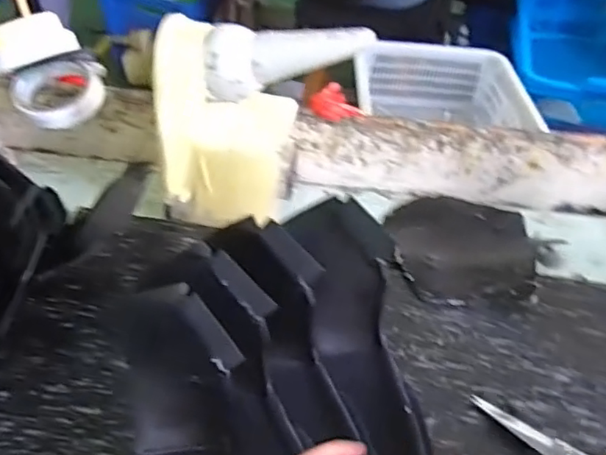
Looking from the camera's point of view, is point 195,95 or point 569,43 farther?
point 569,43

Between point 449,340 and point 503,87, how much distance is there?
921 mm

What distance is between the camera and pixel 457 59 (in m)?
1.397

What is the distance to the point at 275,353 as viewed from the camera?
0.431 meters

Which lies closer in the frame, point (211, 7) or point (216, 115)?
point (216, 115)

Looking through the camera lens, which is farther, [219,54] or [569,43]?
[569,43]

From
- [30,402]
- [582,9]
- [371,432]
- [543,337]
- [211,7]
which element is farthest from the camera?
[211,7]

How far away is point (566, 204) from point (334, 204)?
1.259 feet

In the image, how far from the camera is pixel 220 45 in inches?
20.41

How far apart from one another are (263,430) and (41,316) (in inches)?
9.75

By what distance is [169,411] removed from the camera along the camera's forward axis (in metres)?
0.384

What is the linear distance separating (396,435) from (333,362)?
0.224 feet

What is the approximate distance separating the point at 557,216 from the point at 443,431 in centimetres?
33.1

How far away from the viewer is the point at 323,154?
2.230 ft

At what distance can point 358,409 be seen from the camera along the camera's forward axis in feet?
1.393

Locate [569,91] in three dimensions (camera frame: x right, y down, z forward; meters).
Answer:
(0.701, -0.357, 1.528)

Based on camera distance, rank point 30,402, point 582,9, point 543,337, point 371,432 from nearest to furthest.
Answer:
point 371,432
point 30,402
point 543,337
point 582,9

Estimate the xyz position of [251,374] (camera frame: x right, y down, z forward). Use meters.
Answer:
(-0.035, 0.100, 0.401)

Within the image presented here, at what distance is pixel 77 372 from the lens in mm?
493

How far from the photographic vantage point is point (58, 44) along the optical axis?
0.673m

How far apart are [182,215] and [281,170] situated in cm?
12.4

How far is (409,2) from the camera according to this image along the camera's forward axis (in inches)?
65.30

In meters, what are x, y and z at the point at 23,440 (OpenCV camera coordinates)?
(-0.214, 0.163, 0.452)
